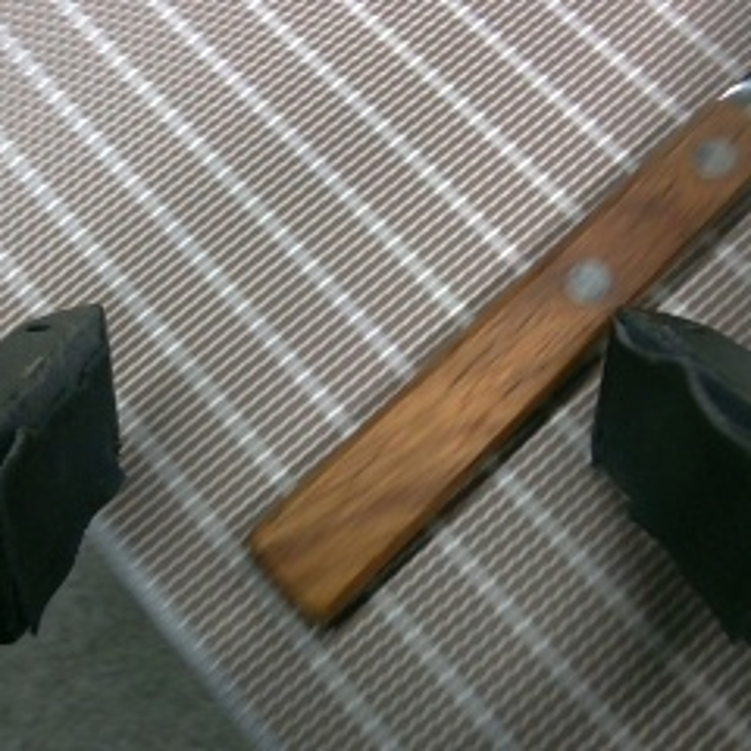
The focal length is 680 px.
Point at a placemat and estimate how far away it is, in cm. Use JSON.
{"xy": [270, 173], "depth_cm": 11.6}
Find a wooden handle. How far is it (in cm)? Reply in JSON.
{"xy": [348, 502], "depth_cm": 9.9}
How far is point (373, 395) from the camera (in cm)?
10.7
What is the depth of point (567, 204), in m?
0.11
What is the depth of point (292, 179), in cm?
11.6
